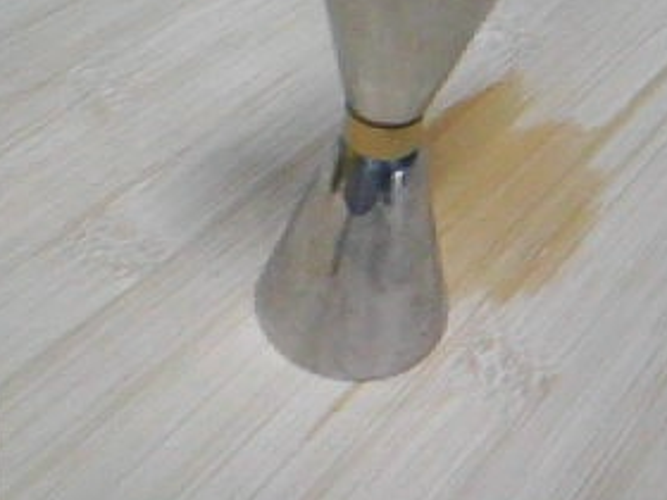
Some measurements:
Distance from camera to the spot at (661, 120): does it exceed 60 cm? No.
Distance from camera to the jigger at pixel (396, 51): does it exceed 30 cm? No.
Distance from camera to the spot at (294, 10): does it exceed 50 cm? No.
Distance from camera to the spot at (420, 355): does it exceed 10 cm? Yes.
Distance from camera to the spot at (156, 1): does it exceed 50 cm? No.
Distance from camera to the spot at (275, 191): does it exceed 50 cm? No.
